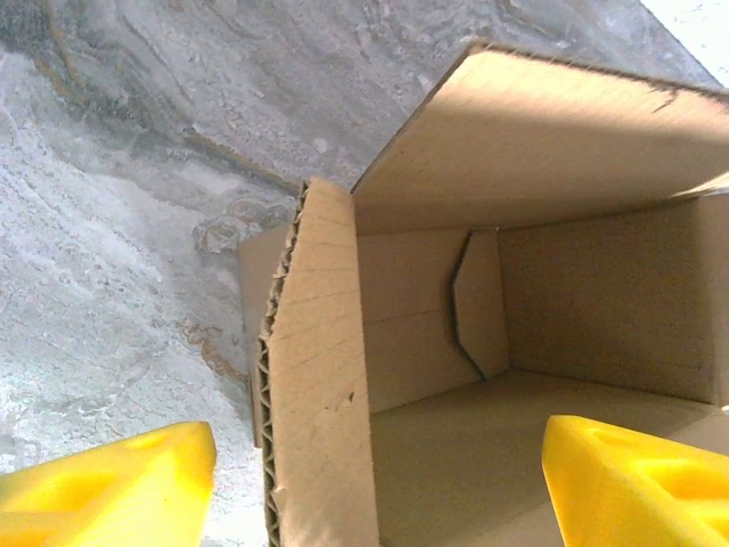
To grasp the box at x=519, y=268, the jaws have to slide right.
Moving straight along its axis, the tool tip reaches the level of the box at x=519, y=268 after 27.3cm.
